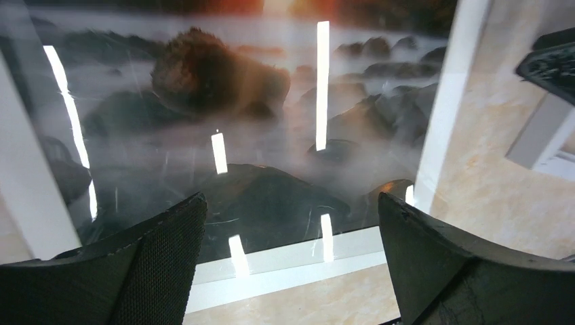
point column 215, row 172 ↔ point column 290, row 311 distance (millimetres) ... 176
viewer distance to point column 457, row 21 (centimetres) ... 19.6
